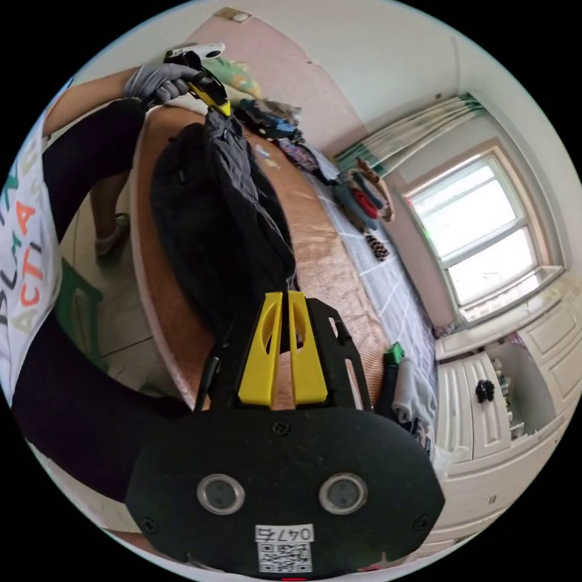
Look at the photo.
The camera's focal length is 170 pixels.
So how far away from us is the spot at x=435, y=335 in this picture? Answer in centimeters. About 223.7 cm.
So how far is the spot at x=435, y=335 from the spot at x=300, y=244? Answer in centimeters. About 302.5 cm.
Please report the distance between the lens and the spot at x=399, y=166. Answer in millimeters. About 1957 mm.
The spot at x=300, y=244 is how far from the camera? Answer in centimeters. About 63.9 cm.
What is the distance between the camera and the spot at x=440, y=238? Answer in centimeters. About 209.6 cm.
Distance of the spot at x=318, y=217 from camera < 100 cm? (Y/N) Y.
